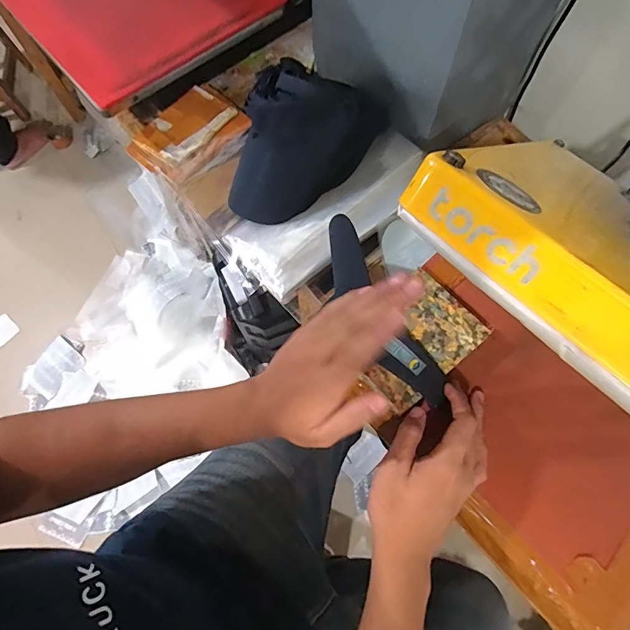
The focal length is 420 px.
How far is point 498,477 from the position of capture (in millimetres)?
435

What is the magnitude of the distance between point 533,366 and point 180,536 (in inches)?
17.44

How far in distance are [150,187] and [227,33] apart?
990mm

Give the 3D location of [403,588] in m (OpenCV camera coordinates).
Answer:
(0.074, 0.227, 0.349)

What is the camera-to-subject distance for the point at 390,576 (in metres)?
0.354

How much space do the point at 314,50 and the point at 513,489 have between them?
807 mm

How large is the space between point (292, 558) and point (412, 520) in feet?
0.669

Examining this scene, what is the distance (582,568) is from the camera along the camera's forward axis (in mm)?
402

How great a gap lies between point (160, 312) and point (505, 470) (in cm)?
121.9

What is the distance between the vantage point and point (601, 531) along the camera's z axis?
41.4cm

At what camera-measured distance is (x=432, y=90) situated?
59.9cm

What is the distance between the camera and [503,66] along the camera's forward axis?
2.129ft

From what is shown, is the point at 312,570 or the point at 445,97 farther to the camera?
the point at 445,97

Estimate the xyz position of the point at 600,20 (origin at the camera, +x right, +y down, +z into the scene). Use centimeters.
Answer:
(40.9, -42.1, 60.2)

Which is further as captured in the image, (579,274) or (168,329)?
(168,329)

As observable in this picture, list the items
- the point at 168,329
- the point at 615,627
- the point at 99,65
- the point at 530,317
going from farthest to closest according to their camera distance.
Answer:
the point at 168,329, the point at 99,65, the point at 615,627, the point at 530,317

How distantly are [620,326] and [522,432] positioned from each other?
0.955 feet

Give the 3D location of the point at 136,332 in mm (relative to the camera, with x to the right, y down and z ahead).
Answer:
(-604, 58, 1423)

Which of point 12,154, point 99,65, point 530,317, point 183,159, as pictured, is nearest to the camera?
point 530,317

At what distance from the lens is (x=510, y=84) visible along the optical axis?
71.3cm

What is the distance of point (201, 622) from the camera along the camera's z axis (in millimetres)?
405

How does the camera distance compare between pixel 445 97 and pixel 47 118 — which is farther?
pixel 47 118

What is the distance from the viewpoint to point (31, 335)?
4.814 ft
